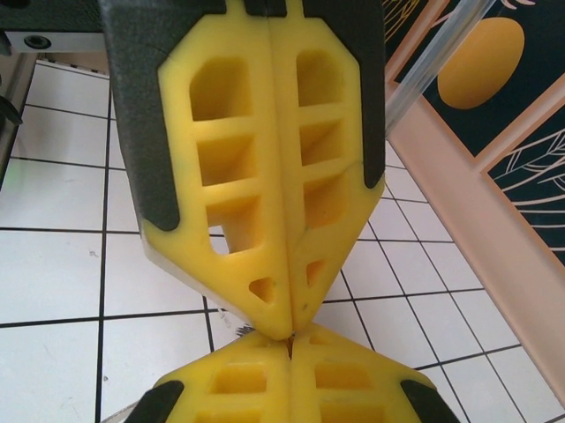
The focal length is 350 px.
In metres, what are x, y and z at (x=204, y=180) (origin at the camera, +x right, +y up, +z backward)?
(-0.017, 0.008, -0.077)

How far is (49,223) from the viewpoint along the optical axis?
1.174 ft

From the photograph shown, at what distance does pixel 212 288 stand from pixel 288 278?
0.016 m

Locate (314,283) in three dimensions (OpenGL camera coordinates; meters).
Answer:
(0.007, -0.015, -0.076)

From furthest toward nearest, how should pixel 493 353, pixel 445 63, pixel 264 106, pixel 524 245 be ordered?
1. pixel 445 63
2. pixel 524 245
3. pixel 493 353
4. pixel 264 106

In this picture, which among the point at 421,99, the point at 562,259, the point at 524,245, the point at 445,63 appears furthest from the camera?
the point at 421,99

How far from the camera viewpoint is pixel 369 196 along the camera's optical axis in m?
0.079

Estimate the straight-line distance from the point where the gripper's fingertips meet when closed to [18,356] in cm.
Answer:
29.3

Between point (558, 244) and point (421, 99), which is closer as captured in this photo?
point (558, 244)

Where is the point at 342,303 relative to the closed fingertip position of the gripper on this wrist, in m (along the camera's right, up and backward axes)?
(0.077, -0.081, -0.362)

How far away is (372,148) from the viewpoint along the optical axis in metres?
0.077

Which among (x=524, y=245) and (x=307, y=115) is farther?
(x=524, y=245)

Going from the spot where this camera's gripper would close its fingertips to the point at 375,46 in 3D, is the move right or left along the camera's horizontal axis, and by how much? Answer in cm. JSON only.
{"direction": "right", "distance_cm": 1.8}

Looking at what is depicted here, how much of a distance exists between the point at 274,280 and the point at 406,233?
59.2cm

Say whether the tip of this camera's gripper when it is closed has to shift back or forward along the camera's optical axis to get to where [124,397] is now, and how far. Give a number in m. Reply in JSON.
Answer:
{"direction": "forward", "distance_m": 0.196}

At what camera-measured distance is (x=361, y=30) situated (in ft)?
0.233

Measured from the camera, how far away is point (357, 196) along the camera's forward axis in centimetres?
7.7

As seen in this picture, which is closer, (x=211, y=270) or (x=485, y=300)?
(x=211, y=270)

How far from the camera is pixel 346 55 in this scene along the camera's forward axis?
0.232 ft

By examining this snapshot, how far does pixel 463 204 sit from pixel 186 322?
0.591m

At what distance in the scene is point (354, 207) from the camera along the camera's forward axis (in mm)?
77

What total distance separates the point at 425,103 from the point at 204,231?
852 mm

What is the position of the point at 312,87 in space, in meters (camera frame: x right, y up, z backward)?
(0.007, 0.028, -0.077)

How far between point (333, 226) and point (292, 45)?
0.122ft

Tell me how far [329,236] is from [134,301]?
1.053 feet

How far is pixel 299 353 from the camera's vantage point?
2.88 inches

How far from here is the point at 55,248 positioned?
0.344m
